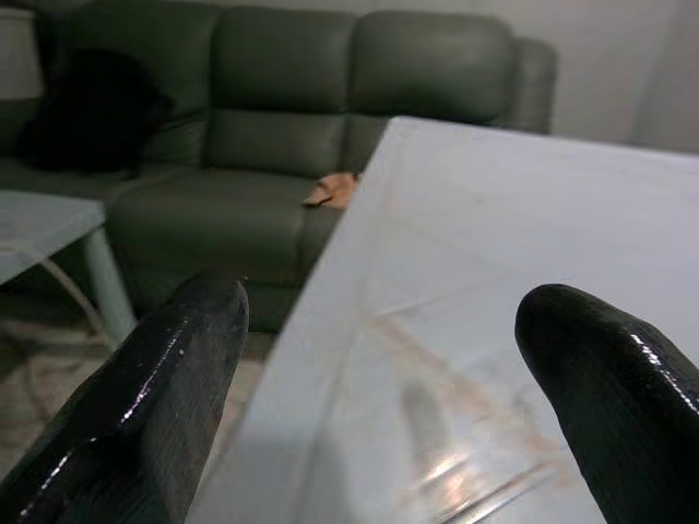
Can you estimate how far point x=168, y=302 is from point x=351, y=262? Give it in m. My estimate is 0.227 m.
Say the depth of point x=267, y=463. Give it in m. The depth is 0.160 m.
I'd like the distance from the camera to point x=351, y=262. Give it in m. 0.305 m.
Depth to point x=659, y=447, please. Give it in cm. The camera is 6.1 cm from point x=659, y=447.
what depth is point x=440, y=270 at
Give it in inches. Roughly 12.1 in from the viewpoint.
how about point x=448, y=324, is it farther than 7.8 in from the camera Yes
